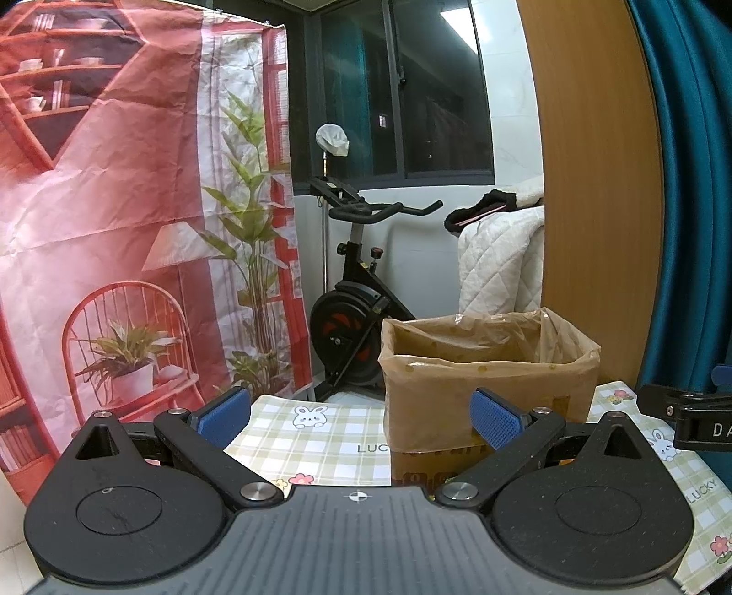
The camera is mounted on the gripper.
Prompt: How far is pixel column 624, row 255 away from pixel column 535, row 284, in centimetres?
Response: 32.7 centimetres

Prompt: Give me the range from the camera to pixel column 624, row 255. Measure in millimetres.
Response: 628 millimetres

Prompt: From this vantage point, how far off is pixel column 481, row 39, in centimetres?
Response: 111.2 centimetres

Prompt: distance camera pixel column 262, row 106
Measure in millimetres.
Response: 1043 millimetres

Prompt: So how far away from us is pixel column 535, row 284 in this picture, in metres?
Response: 0.935 metres

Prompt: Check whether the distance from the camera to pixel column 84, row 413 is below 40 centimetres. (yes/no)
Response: no

